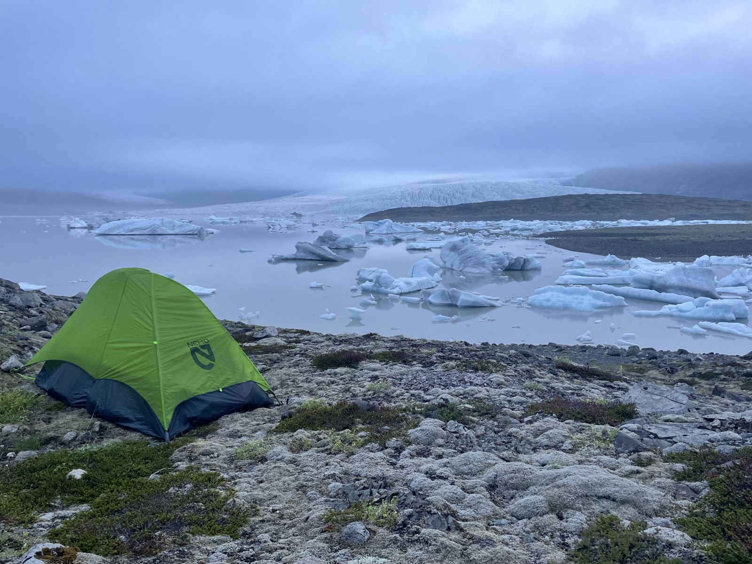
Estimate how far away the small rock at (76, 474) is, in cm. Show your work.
Edge pixels: (67, 473), (86, 473)
True size ≈ 16.4 cm
Size in the image = 86 − 67 = 19 px
Focal length ≈ 530 px
Distance = focal length × true size ÷ size in the image = 530 × 16.4 ÷ 19 = 457.5 cm
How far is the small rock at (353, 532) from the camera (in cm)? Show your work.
Edge pixels: (340, 534), (369, 534)
True size ≈ 20.1 cm
Size in the image = 369 − 340 = 29 px
Distance = focal length × true size ÷ size in the image = 530 × 20.1 ÷ 29 = 367.3 cm
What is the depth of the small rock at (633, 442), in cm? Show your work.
Edge pixels: (616, 435), (649, 450)
True size ≈ 34.1 cm
Size in the image = √((649 − 616)² + (450 − 435)²) = 36 px
Distance = focal length × true size ÷ size in the image = 530 × 34.1 ÷ 36 = 502.0 cm
